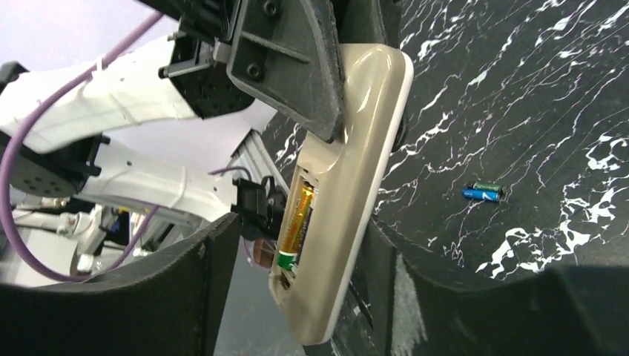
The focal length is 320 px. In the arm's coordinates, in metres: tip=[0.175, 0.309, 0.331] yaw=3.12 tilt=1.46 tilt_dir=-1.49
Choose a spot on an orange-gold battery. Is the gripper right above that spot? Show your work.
Orange-gold battery: at (289, 248)
Spot straight below the gripper: (298, 219)
Offset right in the image ≈ -0.007 m
Offset up in the image ≈ -0.012 m
Image right, in the arm's axes = (cos(yaw), sin(yaw)) = (cos(3.12), sin(3.12)) = (-1.000, 0.022)
Image up, in the arm's axes = (-sin(yaw), cos(yaw)) = (-0.022, -1.000)
Move = offset right × image right + offset up × image up = -0.007 × (-1.000, 0.022) + (-0.012) × (-0.022, -1.000) = (0.007, 0.012) m
Goal = tip + move = (0.175, 0.309) + (0.007, 0.012) = (0.182, 0.321) m
Length of the move = √(0.007² + 0.012²) = 0.014 m
Lined up (within 0.02 m)? 0.014 < 0.02, so yes
